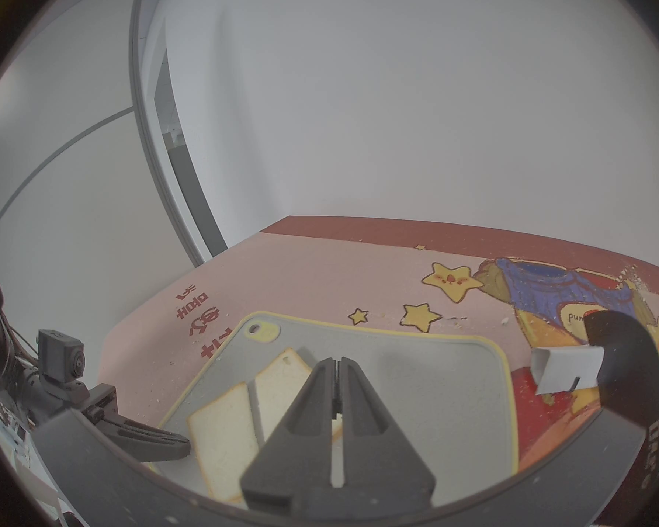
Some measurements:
From the viewpoint of this shot, is point <373, 96> under 60 cm away? (yes/no) yes
From the viewpoint of this shot, is point <409, 129> under 50 cm away? (yes/no) yes
From the viewpoint of this shot, is point <388, 122> under 57 cm away? (yes/no) yes
From the viewpoint of this shot, is point <425, 395> under 4.2 cm away? (yes/no) no
